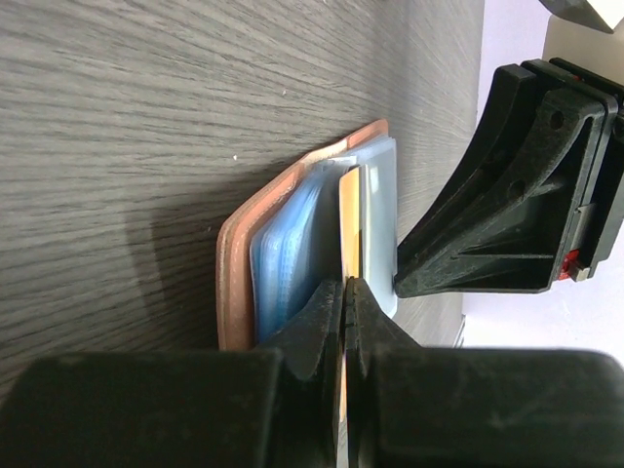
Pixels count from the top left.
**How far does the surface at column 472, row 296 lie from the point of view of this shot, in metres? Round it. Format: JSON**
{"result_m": 0.70}

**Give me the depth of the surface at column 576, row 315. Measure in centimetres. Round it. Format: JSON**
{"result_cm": 63}

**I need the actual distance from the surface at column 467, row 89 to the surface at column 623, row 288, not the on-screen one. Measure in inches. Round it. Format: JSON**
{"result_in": 15}

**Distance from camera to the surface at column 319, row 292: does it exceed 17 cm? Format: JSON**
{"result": false}

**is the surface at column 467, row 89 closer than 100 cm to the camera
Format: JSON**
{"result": true}

